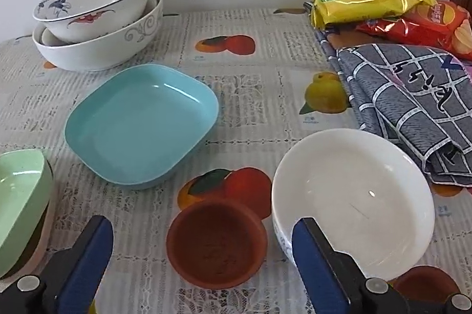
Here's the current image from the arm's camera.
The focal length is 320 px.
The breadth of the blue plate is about 14.2 cm.
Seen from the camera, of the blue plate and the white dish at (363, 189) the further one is the blue plate.
